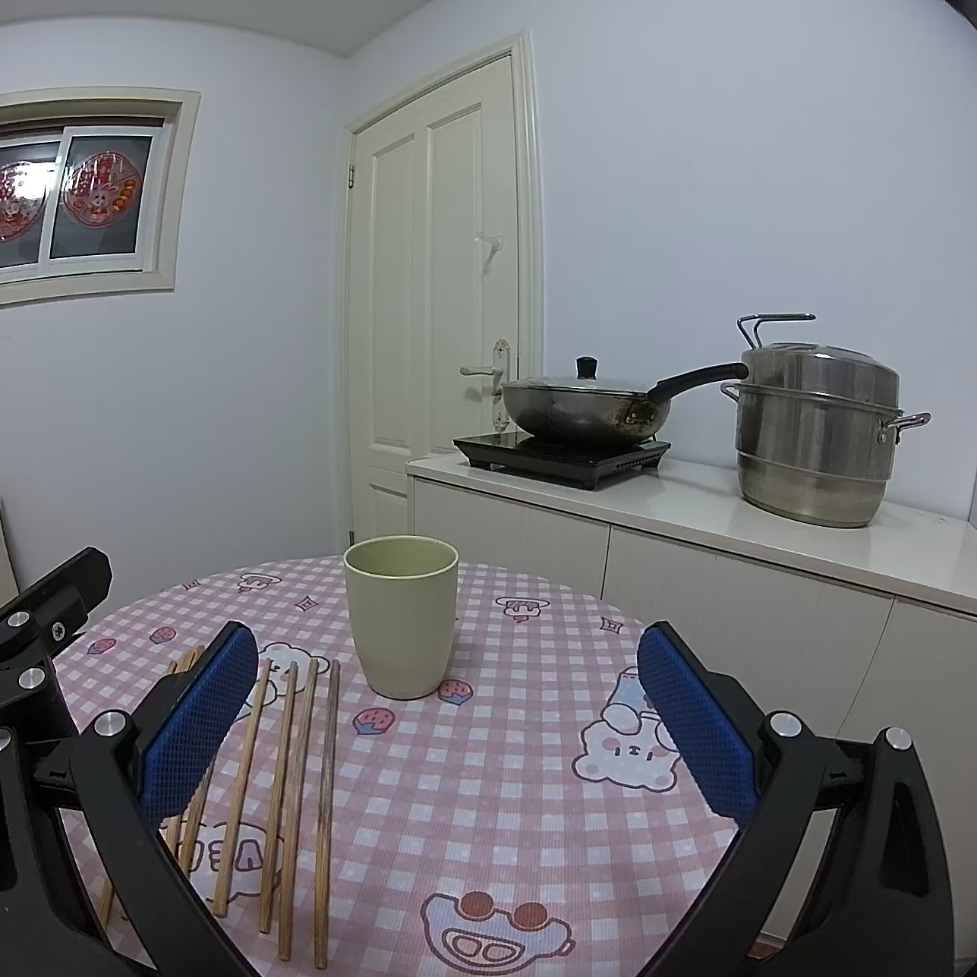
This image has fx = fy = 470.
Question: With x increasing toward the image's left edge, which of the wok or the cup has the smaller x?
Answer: the wok

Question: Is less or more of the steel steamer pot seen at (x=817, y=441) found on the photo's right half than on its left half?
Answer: more

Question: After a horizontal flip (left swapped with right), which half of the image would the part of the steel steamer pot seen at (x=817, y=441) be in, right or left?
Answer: left

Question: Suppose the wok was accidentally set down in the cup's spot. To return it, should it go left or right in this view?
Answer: right

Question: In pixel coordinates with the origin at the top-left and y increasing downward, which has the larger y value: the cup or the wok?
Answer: the cup

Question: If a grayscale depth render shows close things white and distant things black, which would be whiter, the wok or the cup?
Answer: the cup

